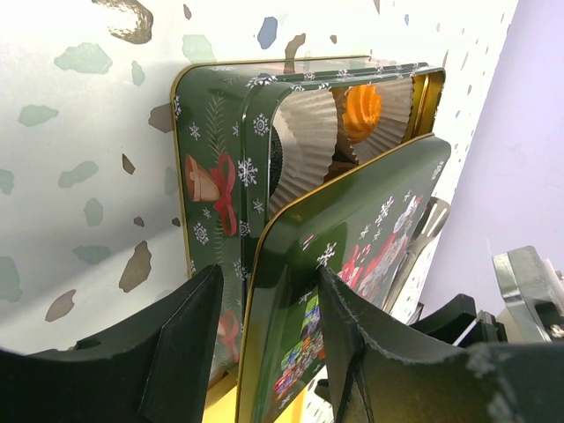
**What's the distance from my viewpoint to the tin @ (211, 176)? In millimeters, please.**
140 millimeters.

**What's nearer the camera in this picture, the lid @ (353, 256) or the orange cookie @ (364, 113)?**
The lid.

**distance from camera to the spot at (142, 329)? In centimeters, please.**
8.0 centimeters.

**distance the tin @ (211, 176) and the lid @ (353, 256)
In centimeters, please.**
8.8 centimeters.

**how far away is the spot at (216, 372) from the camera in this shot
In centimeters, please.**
23.1 centimeters.

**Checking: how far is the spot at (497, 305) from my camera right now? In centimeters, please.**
70.5 centimeters.

